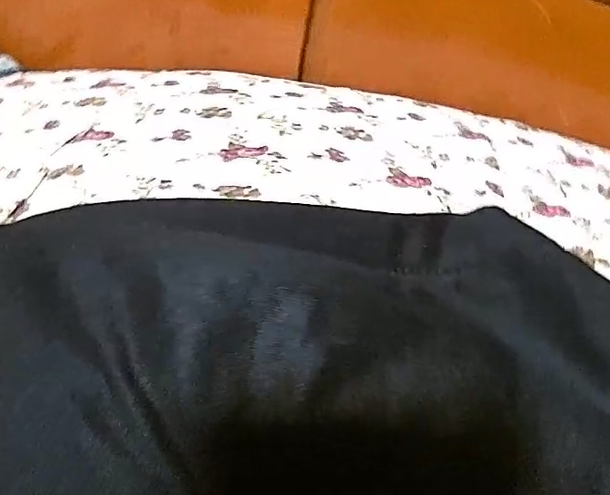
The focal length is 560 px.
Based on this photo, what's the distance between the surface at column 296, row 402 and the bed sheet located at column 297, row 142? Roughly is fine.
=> 239 millimeters
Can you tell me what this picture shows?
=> A black piece of fabric lies on a white floral-patterned cloth, with an orange-brown panelled surface behind it.
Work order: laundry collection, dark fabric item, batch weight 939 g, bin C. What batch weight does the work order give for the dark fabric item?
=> The work order gives a batch weight of 939 g.
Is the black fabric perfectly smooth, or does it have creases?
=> It has some creases, most noticeably toward the lower left.
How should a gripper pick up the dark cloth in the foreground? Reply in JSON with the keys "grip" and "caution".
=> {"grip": "pinch a raised fold or an edge of the cloth gently", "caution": "lift slowly so the patterned fabric beneath is not caught as well"}
